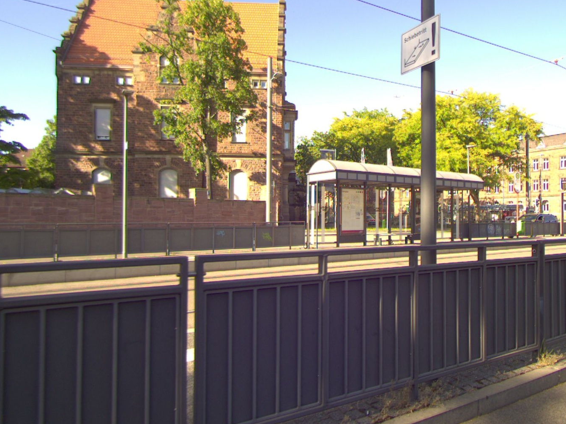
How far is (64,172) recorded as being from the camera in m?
34.3

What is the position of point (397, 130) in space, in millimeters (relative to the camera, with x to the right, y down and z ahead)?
(11542, -7893, 40989)

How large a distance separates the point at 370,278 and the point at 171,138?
27.4 metres

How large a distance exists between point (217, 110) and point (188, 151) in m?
6.18

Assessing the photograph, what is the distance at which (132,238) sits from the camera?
12621mm

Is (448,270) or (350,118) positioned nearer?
(448,270)

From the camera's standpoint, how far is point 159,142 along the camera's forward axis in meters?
33.4

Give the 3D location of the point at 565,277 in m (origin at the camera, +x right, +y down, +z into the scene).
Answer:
(2.56, 0.57, 3.54)

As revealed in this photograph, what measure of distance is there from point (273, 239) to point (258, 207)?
1113cm

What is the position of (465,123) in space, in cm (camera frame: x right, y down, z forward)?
(1614, -757, 3529)

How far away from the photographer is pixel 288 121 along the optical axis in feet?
122

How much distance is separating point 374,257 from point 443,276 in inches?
168

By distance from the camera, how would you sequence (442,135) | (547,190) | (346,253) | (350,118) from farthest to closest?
(547,190) → (350,118) → (442,135) → (346,253)

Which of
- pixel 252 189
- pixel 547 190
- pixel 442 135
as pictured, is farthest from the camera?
pixel 547 190

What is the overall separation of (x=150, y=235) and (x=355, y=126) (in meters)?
39.3

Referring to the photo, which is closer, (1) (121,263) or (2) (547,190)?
(1) (121,263)

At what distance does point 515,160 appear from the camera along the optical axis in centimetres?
3729

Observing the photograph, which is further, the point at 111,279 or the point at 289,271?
the point at 289,271

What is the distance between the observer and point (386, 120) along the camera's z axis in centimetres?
4631

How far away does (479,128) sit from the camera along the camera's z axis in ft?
126

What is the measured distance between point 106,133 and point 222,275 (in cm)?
3420

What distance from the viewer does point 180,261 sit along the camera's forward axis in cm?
1098

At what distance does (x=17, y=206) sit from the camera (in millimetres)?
18853
